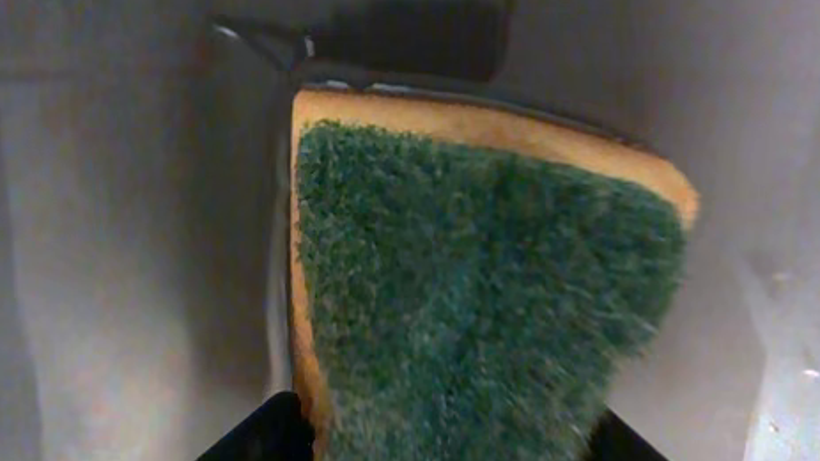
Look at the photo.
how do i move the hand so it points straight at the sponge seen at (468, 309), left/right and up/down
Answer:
Needs 5 millimetres right and 27 millimetres up to point at the sponge seen at (468, 309).
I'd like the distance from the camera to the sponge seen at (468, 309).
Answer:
About 79 millimetres.
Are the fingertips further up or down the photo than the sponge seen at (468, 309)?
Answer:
In the photo, the fingertips appear further down.
